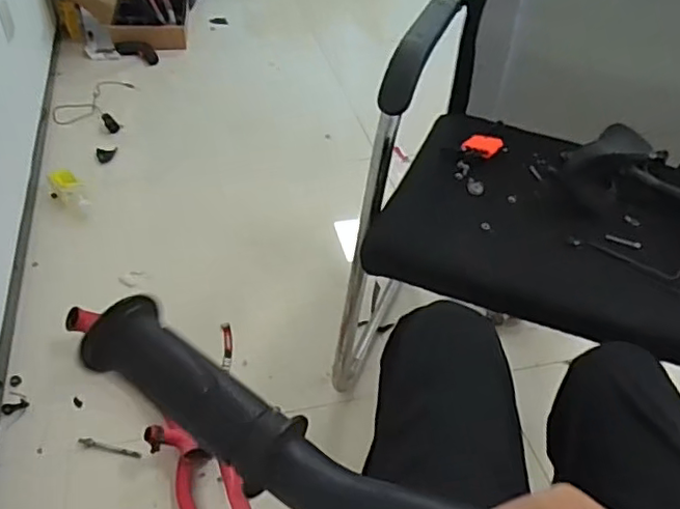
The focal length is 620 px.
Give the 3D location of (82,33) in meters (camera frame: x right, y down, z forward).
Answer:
(-0.918, -0.789, 2.247)

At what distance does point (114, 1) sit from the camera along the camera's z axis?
7.410 ft

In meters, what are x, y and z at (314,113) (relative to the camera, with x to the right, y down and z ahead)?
(-0.080, -0.437, 1.931)

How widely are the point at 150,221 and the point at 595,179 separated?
3.662 feet

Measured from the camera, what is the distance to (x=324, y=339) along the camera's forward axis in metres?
1.298

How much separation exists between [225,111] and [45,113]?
507 mm

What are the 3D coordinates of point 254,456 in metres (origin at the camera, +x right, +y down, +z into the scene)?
(-0.029, 0.070, 0.217)

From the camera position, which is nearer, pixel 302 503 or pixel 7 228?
pixel 302 503

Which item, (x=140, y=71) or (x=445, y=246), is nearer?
(x=445, y=246)

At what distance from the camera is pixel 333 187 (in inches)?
71.66

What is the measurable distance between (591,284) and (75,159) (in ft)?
4.563

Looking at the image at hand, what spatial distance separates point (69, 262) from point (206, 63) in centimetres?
97.4

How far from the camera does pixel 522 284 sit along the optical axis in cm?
81.1

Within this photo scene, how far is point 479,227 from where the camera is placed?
85.4 centimetres

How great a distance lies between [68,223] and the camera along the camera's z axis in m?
1.526

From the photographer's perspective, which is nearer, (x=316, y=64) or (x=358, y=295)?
(x=358, y=295)

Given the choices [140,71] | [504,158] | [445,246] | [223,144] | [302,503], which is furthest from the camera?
[140,71]

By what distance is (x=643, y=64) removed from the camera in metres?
1.264

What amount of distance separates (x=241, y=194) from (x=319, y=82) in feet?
1.660

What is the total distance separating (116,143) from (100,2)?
73.0 cm

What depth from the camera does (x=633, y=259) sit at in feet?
2.753

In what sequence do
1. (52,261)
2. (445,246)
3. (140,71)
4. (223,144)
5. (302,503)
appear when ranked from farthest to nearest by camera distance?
(140,71)
(223,144)
(52,261)
(445,246)
(302,503)

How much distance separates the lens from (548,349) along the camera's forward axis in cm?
129.9
